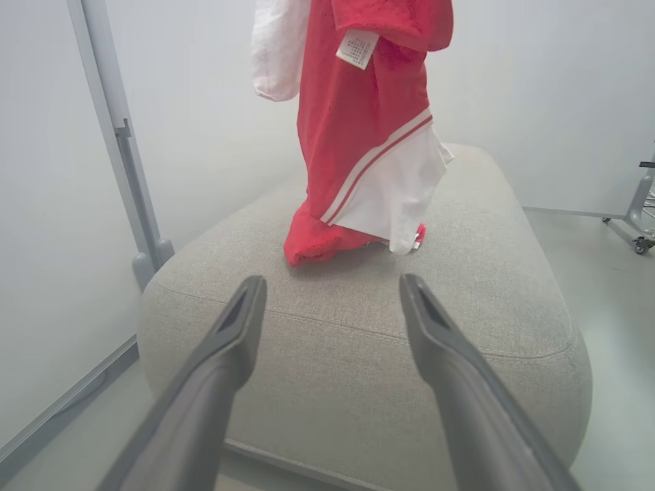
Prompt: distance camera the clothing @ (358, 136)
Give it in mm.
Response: Roughly 299 millimeters.

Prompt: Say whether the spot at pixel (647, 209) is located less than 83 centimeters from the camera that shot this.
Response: Nope.

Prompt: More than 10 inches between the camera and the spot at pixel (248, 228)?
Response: Yep.

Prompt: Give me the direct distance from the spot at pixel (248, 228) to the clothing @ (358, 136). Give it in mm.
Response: Roughly 258 millimeters.

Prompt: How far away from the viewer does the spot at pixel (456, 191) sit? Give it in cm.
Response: Roughly 57.9 centimeters.

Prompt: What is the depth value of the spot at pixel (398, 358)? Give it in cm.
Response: Roughly 32.0 centimeters.

